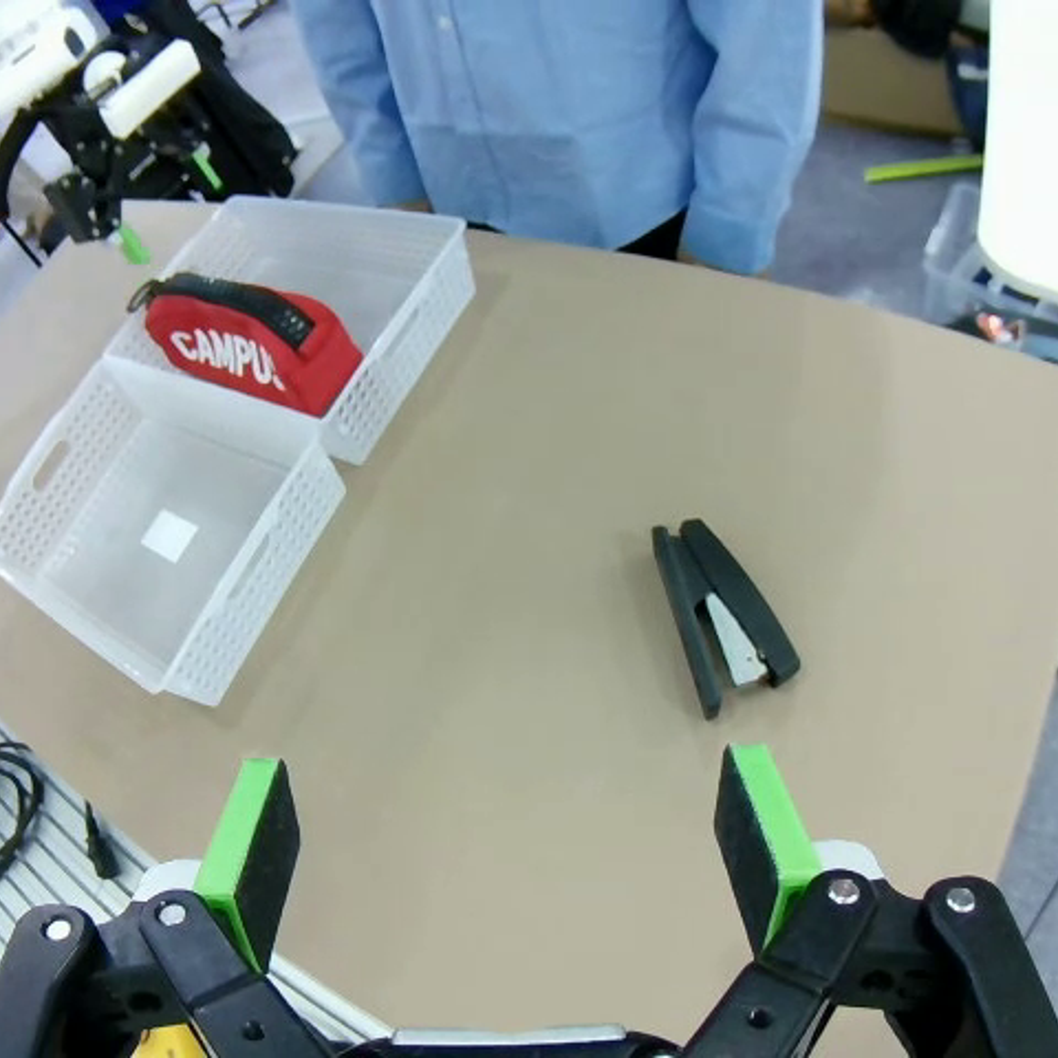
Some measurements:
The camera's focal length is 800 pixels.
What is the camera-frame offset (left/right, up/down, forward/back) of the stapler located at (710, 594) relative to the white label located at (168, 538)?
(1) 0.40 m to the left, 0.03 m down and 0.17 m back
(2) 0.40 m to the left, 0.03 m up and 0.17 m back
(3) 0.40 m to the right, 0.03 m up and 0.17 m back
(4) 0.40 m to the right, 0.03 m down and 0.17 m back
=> (4)
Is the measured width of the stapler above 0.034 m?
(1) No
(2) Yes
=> (2)
